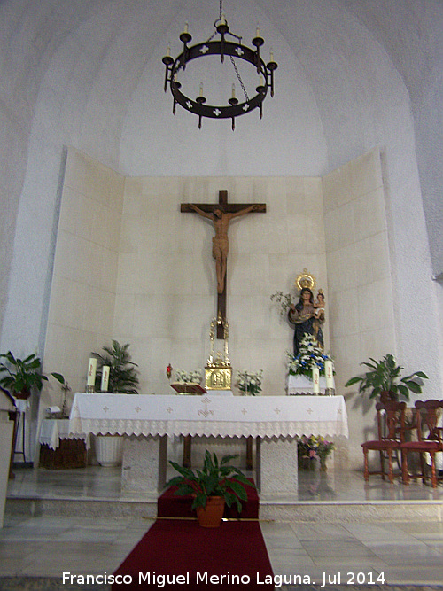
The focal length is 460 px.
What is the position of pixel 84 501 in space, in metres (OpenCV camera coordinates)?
(-1.31, 1.97, 4.41)

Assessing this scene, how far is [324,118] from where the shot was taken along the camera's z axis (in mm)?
9523

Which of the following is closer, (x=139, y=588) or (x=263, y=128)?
(x=139, y=588)

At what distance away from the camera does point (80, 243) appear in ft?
26.9

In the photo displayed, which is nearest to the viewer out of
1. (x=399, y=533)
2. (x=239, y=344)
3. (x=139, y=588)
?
(x=139, y=588)

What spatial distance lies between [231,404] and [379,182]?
5258mm

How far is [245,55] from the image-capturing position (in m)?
5.21

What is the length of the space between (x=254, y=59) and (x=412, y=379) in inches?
198

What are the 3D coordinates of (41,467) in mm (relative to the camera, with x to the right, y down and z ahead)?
(-2717, 2590, 6938)

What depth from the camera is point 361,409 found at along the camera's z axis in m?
7.57

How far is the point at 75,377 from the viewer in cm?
767

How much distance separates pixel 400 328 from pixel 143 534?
5.25 m

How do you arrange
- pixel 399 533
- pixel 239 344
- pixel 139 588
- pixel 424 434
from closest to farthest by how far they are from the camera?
pixel 139 588 → pixel 399 533 → pixel 424 434 → pixel 239 344

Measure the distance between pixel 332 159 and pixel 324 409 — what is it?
615 cm

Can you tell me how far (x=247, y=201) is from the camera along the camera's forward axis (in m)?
9.16

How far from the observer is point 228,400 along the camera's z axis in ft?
15.5

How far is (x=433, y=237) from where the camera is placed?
7086 mm

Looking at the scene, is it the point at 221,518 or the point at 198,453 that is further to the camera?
the point at 198,453

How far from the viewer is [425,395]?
6797mm

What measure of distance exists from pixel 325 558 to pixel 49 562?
6.05 ft

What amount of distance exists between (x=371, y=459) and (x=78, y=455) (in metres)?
4.53

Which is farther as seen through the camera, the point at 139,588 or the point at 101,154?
the point at 101,154

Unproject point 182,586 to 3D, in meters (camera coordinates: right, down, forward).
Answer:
(-0.21, 1.57, 2.49)
